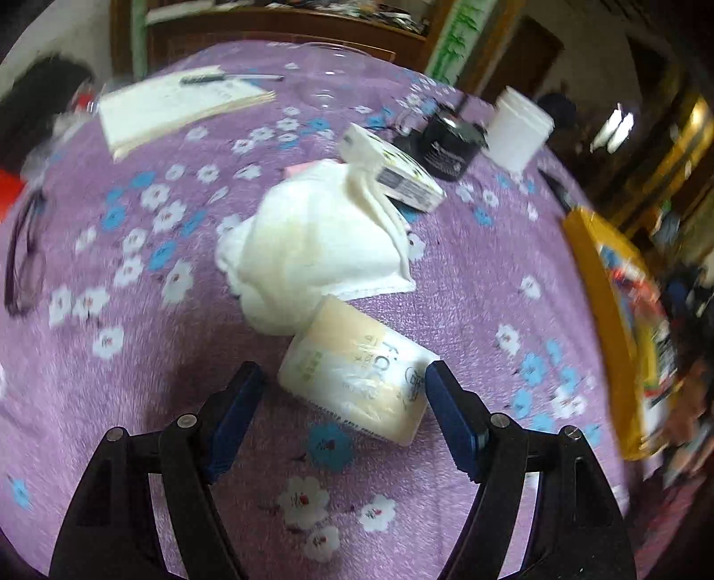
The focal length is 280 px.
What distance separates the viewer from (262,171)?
170 millimetres

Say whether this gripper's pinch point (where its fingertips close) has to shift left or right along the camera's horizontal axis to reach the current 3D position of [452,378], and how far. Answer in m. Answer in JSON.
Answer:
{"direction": "right", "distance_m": 0.042}

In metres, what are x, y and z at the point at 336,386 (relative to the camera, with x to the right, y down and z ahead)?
(-0.003, 0.037, 0.105)

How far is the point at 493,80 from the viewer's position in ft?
9.521

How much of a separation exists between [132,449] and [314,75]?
45.3cm

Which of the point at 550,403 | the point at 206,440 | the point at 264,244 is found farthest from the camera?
the point at 550,403

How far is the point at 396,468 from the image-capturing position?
0.350 ft

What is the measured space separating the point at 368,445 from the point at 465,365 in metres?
0.071

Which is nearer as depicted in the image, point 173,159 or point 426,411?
point 426,411

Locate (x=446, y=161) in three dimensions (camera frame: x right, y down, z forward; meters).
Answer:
(0.094, -0.120, 0.219)

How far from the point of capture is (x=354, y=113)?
0.868 ft

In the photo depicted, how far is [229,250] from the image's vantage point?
4.98 inches

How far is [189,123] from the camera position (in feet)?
0.658

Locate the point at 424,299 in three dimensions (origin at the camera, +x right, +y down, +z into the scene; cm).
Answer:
(4.8, 0.4, 15.8)

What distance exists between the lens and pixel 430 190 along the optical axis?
0.171 m

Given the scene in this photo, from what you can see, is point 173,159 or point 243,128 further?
point 243,128

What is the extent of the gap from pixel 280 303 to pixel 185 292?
5.3 centimetres

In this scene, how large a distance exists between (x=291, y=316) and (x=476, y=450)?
0.309 feet

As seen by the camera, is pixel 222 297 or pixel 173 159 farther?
pixel 173 159

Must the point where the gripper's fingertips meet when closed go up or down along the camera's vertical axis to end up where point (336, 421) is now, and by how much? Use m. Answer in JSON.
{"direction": "down", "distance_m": 0.023}

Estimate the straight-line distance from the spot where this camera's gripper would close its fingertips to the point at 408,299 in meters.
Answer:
0.054

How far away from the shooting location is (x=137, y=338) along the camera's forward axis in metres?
0.107

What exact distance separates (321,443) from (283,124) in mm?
259

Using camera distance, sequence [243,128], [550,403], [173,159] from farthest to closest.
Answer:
[243,128] → [173,159] → [550,403]

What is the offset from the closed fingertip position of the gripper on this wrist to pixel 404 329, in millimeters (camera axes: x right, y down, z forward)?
(33, -15, 14)

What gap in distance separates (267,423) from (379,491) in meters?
0.060

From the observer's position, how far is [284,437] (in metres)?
0.104
